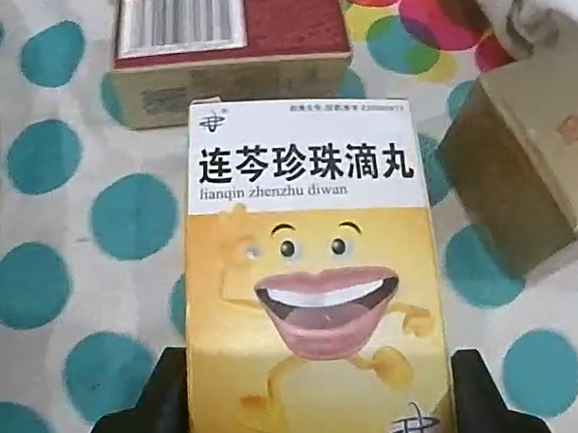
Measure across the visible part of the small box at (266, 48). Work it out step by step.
Actual size ≈ 6.0 cm
Opposite edges: (113, 62), (349, 41)
Apparent size = √((349 - 113)² + (62 - 41)²) = 237 px
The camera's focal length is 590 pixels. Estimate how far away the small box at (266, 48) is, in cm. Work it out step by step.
Depth = focal length · actual size / apparent size = 590 · 6.0 / 237 = 14.9 cm
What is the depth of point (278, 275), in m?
0.11
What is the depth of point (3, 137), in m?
0.15
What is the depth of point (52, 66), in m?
0.17
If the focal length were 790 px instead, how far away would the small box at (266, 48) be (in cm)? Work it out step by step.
Depth = focal length · actual size / apparent size = 790 · 6.0 / 237 = 20.0 cm
